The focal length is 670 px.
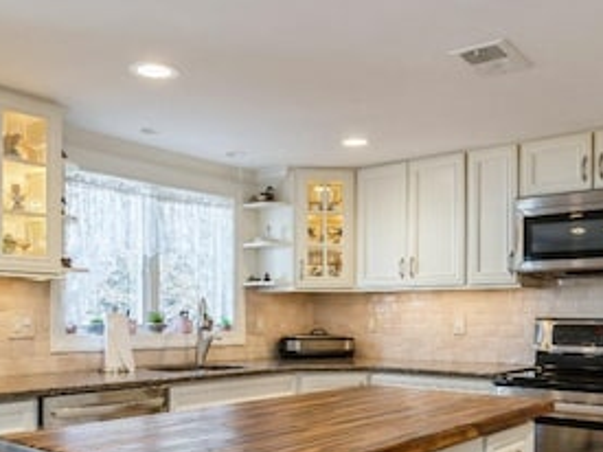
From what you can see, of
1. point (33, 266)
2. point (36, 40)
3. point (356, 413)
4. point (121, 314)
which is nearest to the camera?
point (356, 413)

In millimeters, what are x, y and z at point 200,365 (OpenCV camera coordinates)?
(-630, 879, 4129)

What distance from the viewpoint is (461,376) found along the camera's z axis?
12.1ft

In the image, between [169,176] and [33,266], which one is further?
[169,176]

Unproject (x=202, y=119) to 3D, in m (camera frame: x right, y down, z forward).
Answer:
(-0.52, -0.54, 3.67)

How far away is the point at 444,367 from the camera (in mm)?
4088

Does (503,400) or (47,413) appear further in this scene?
(47,413)

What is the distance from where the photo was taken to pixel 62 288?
3660 mm

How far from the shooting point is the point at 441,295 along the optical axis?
459cm

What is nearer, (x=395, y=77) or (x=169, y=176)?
(x=395, y=77)

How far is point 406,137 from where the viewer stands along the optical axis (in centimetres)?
398

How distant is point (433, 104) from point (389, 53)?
0.69 meters

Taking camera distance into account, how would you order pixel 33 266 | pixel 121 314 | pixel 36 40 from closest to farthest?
pixel 36 40 < pixel 33 266 < pixel 121 314

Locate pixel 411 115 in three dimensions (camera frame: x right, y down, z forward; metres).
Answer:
(0.56, -0.55, 3.54)

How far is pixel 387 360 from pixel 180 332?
145cm

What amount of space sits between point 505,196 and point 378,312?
1350mm

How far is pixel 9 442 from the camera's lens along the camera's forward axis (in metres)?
1.58

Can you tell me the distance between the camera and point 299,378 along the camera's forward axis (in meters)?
4.09

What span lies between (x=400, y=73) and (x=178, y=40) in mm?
930

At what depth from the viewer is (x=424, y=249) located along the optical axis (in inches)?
173

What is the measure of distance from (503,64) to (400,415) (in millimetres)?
1549

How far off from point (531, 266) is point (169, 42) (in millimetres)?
2311

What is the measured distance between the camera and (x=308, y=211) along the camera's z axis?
4.71m
